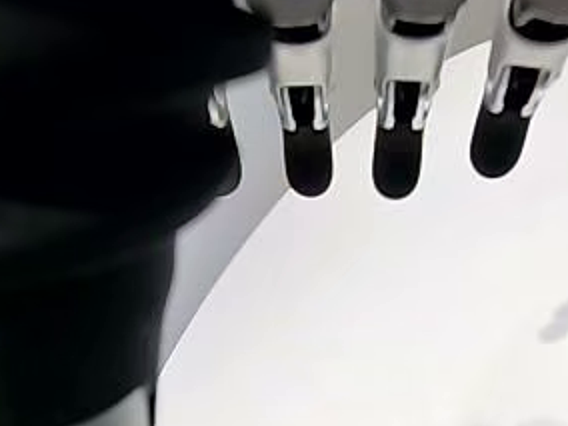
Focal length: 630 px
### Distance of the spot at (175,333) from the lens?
807 millimetres or so.

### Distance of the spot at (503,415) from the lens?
261 millimetres or so.

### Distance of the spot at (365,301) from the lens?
405 millimetres or so.

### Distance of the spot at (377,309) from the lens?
389 millimetres or so.

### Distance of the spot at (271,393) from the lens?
429 millimetres or so.

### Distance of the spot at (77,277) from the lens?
56 millimetres or so.

